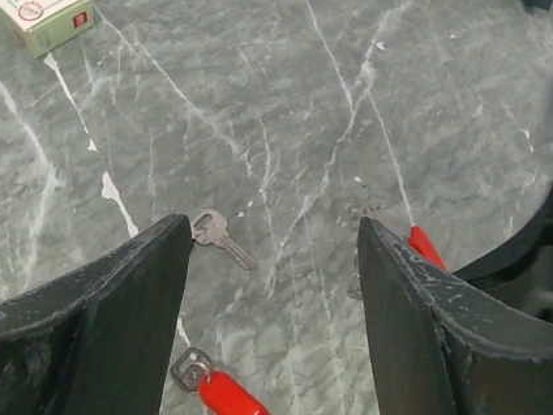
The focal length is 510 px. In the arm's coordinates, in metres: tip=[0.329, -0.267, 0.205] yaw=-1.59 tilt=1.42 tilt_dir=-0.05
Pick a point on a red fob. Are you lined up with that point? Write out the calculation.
Red fob: at (223, 396)
Where the gripper would land if lowered straight down: (244, 361)
Offset right in the image ≈ -0.012 m
Offset up in the image ≈ -0.021 m
Image right, in the arm's axes = (cos(yaw), sin(yaw)) = (cos(-1.59), sin(-1.59)) = (-0.019, -1.000)
Image up, in the arm's axes = (-sin(yaw), cos(yaw)) = (1.000, -0.019)
Move = offset right × image right + offset up × image up = -0.012 × (-0.019, -1.000) + (-0.021) × (1.000, -0.019) = (-0.021, 0.012) m
Goal = tip + move = (0.329, -0.267) + (-0.021, 0.012) = (0.308, -0.255) m
Length of the move = √((-0.021)² + 0.012²) = 0.024 m
Lined up (within 0.02 m)? 0.024 ≥ 0.02, so no
